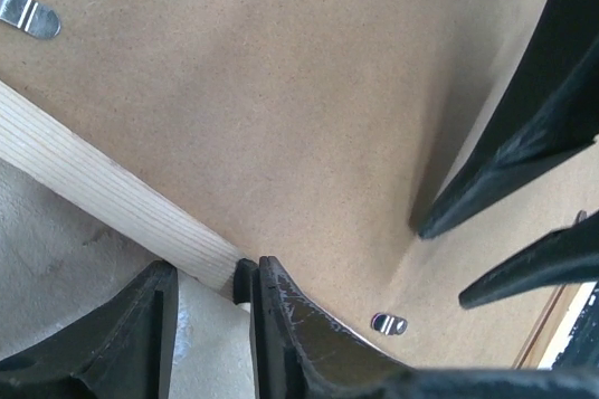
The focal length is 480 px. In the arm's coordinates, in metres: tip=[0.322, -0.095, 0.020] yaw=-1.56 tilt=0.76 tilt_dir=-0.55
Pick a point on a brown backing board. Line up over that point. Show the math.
Brown backing board: at (281, 55)
Spot straight below the gripper: (213, 268)
Gap right in the picture ≈ 0.025 m
Gap up in the picture ≈ 0.065 m
Picture right, in the arm's axes = (cos(yaw), sin(yaw)) = (cos(-1.56), sin(-1.56)) = (0.011, -1.000)
Picture up, in the arm's axes = (-sin(yaw), cos(yaw)) = (1.000, 0.011)
Move = gap right × picture right + gap up × picture up = 0.025 × (0.011, -1.000) + 0.065 × (1.000, 0.011) = (0.065, -0.024) m
Target = tip + move = (0.322, -0.095) + (0.065, -0.024) = (0.387, -0.119) m
Distance to move = √(0.065² + (-0.024)²) = 0.069 m
Lined up to begin with (within 0.02 m)? 0.069 ≥ 0.02, so no
